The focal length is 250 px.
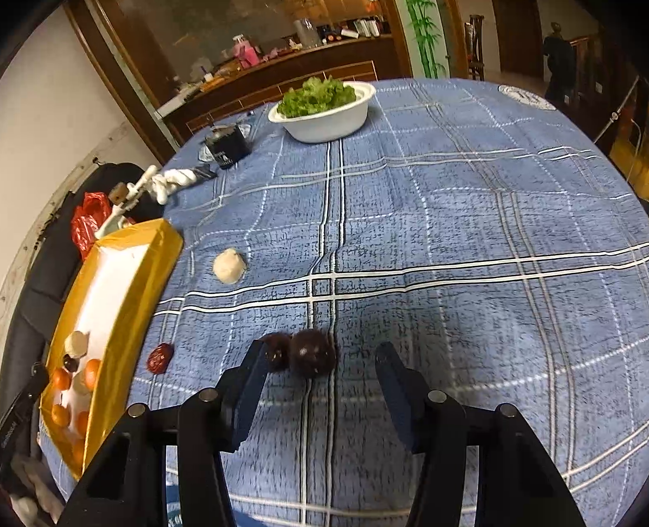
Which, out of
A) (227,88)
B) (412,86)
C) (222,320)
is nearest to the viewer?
(222,320)

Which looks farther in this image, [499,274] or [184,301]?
[184,301]

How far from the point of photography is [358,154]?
271 millimetres

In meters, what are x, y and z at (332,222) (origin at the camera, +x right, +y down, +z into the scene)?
(0.007, -0.034, 0.211)

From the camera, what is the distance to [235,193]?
29.0 cm

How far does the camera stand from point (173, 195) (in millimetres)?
357

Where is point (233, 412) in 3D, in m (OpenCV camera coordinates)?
(-0.028, 0.045, 0.063)

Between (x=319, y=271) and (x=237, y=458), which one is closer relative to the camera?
(x=237, y=458)

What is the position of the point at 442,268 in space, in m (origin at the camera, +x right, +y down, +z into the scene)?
(0.082, 0.002, 0.162)

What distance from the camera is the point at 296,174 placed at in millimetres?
277

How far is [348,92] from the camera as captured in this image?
308 mm

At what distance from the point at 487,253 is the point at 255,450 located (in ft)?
0.677

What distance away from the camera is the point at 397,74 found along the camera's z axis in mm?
792

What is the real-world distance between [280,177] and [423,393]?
270mm

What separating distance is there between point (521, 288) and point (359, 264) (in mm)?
119

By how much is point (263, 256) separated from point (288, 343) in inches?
3.72

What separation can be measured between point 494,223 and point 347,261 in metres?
0.124

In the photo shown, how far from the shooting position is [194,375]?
0.531 feet

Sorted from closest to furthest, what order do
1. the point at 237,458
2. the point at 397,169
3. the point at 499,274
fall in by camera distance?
the point at 237,458 < the point at 499,274 < the point at 397,169

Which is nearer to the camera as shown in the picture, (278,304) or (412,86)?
(278,304)

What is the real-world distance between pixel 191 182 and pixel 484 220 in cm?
37.2

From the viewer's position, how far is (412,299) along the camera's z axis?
15.5cm

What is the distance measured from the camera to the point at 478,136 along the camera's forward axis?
0.790ft
